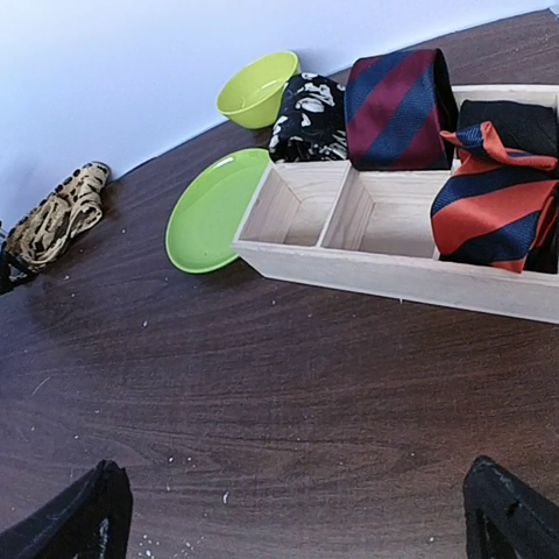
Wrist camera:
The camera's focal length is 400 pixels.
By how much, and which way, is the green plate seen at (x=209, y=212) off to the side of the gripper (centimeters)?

8.9 cm left

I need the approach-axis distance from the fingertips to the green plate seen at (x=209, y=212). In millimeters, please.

346 mm

